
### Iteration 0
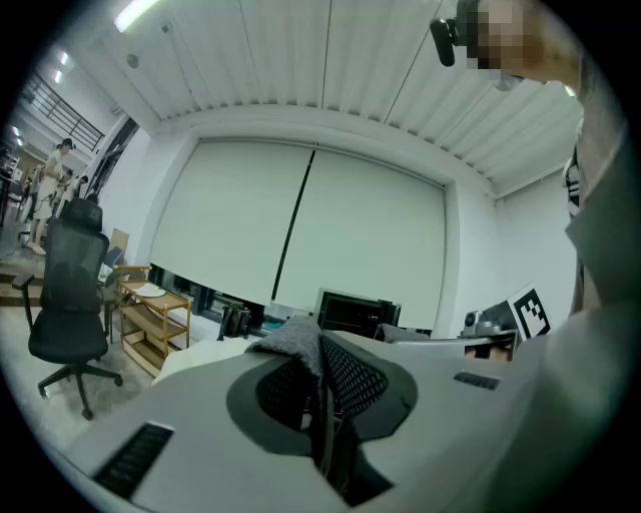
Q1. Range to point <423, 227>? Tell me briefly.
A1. Looks like 149 centimetres.

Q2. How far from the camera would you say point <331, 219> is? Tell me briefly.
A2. Looks like 142 centimetres.


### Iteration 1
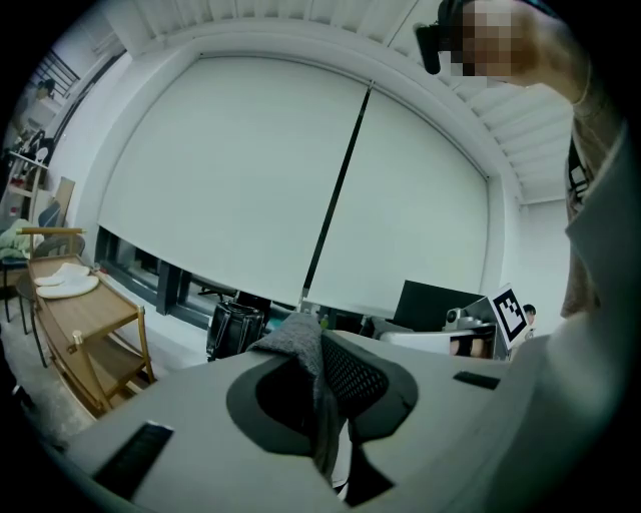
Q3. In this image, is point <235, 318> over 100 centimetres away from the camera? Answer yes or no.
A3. no

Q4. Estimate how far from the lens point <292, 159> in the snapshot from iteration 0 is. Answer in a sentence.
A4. The depth is 148 centimetres.

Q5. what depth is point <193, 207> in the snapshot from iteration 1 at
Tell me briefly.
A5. 64 centimetres from the camera.

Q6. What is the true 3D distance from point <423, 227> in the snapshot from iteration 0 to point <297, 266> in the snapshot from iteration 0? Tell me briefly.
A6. Straight line: 141 centimetres.

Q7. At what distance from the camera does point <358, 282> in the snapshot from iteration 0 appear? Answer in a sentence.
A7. Point <358, 282> in the snapshot from iteration 0 sits about 136 centimetres away.

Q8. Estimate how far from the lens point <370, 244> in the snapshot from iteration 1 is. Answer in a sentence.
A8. The depth is 83 centimetres.

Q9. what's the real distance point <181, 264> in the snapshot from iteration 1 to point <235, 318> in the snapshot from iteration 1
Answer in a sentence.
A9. The distance is about 42 centimetres.

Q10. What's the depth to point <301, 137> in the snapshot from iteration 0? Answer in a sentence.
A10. I'd say 144 centimetres.

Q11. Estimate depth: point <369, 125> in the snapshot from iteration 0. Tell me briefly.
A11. Roughly 132 centimetres.

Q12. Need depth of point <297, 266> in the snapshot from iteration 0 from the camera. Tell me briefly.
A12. Roughly 135 centimetres.

